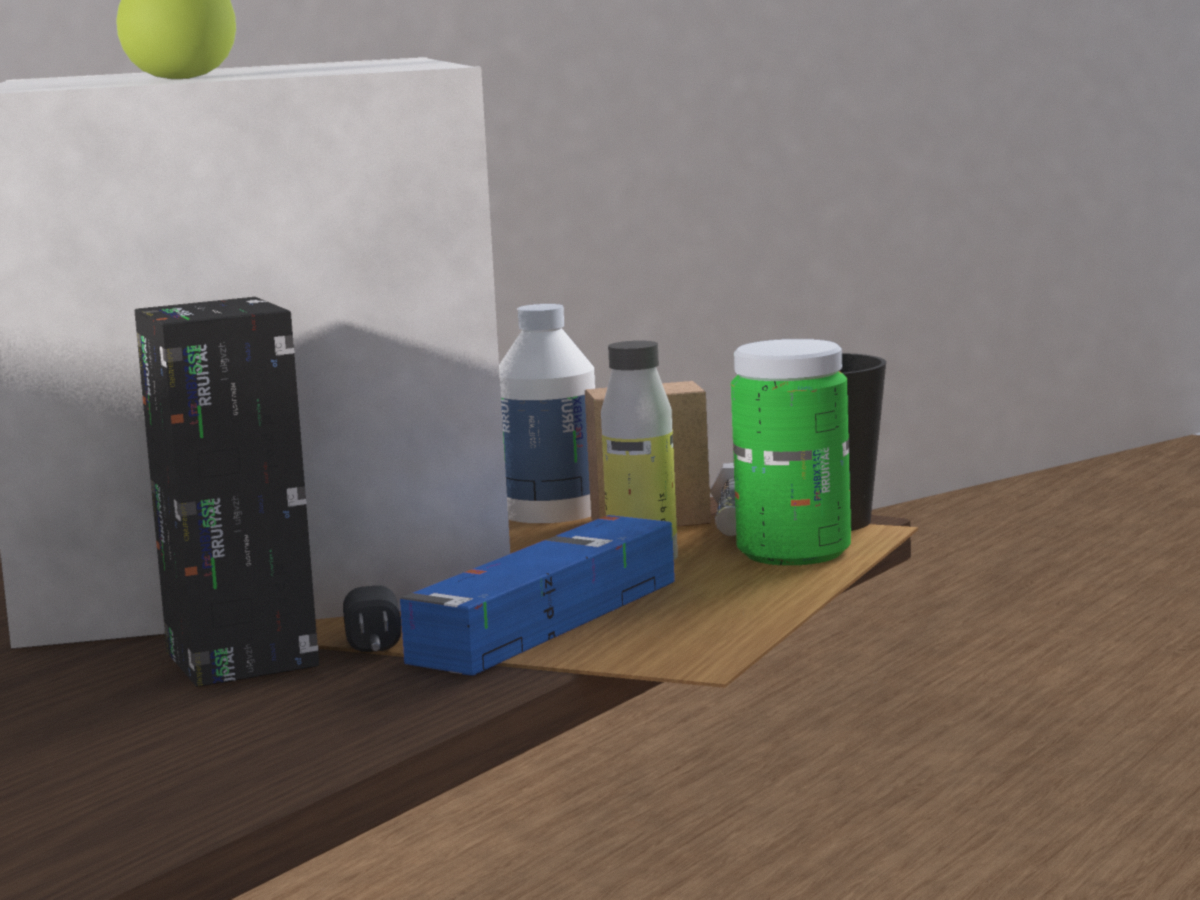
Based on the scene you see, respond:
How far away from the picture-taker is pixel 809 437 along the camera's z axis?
4.113 ft

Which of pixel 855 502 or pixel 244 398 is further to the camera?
pixel 855 502

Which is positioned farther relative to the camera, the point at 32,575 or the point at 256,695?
the point at 32,575

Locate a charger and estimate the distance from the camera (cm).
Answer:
[371, 618], 113.9 cm

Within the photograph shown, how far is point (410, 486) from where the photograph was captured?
120.8 centimetres

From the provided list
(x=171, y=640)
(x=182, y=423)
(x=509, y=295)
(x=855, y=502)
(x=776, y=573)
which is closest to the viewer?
(x=182, y=423)

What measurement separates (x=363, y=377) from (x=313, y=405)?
0.03m

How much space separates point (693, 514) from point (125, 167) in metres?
0.44

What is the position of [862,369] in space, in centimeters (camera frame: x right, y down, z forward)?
(16.8, -5.2, 137.6)

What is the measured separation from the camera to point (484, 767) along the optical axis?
1039 millimetres

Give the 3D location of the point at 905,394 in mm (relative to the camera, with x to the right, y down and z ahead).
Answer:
(732, -133, 5142)

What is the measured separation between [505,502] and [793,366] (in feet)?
0.61

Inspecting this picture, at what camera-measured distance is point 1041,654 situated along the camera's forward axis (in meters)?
3.96

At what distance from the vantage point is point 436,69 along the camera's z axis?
1165mm

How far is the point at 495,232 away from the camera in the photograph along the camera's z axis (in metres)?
4.40

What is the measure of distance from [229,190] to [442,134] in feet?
0.39

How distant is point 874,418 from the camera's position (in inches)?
52.67

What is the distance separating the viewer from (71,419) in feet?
3.83
